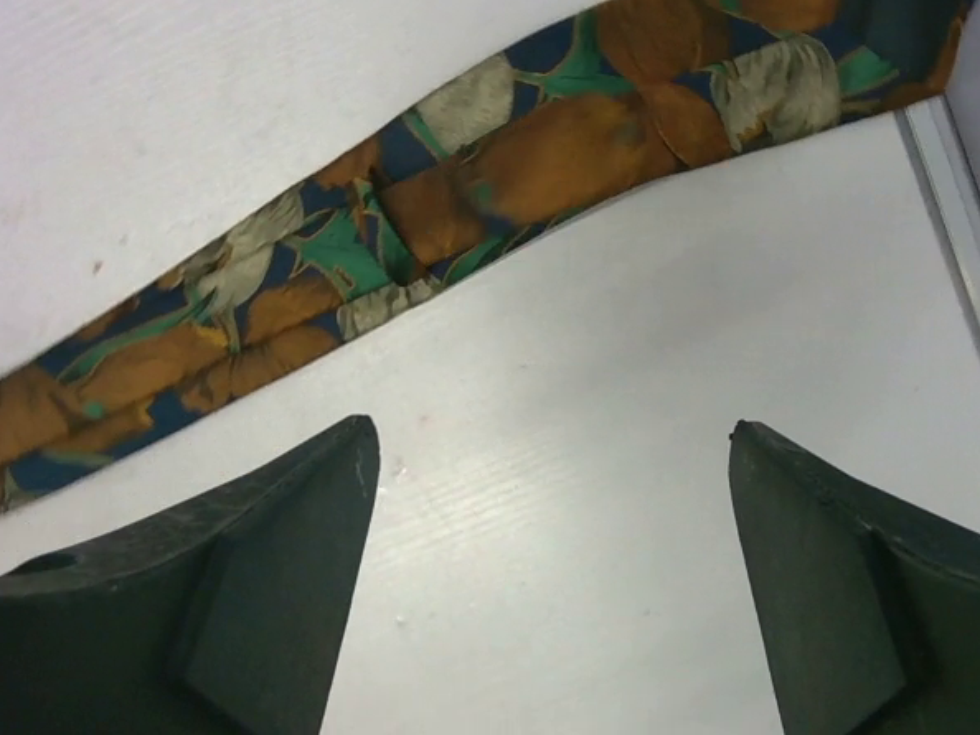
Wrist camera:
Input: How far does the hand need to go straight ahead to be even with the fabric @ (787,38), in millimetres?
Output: About 178 millimetres
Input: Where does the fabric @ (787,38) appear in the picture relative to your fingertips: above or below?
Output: Above
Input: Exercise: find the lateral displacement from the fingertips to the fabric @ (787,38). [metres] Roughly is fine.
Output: 0.09 metres to the right
